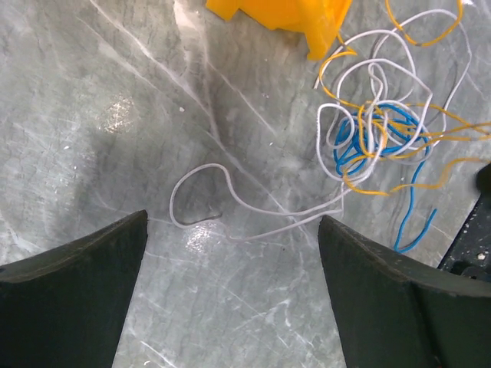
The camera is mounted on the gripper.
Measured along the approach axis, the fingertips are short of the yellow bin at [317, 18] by 5.2 centimetres.
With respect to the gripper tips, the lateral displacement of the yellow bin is 3.6 centimetres right.
